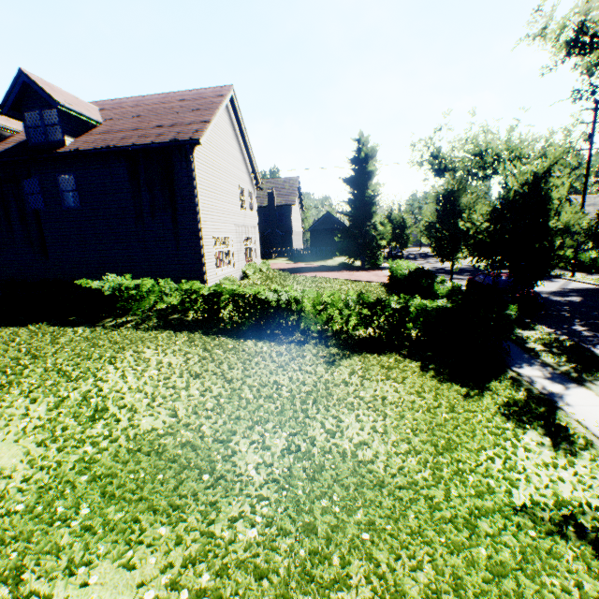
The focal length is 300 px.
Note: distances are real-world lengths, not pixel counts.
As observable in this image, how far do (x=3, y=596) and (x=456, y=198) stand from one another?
69.2 ft

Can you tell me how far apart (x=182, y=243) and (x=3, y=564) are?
12998 millimetres

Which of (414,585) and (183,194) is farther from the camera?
(183,194)

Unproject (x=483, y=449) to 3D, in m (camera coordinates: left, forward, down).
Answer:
(-3.26, 5.30, 2.66)

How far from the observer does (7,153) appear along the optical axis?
582 inches

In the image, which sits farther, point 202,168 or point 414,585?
point 202,168

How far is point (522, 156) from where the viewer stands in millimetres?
33062

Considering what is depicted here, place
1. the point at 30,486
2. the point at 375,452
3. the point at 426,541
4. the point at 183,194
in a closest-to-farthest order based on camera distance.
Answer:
the point at 426,541 < the point at 30,486 < the point at 375,452 < the point at 183,194

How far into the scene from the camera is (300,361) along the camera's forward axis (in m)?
8.21

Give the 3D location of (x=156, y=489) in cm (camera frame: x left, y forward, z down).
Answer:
(192, 403, 255)

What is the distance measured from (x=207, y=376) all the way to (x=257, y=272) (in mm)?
14429

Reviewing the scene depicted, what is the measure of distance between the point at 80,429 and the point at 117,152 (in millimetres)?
13246

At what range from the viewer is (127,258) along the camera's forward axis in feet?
49.3

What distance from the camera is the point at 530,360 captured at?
9047mm

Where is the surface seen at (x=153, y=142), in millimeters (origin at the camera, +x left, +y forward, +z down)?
(6537, 13453, -7042)

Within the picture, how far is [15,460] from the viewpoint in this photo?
4.34 m

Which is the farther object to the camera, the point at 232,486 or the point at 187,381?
the point at 187,381

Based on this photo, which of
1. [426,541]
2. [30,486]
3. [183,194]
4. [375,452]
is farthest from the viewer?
[183,194]

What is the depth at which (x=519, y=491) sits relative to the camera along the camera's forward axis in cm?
447

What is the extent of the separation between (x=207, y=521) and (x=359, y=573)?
1807 millimetres

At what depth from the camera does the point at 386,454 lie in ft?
16.2

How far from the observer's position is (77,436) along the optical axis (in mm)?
4914

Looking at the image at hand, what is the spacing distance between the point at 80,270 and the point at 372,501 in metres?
17.3
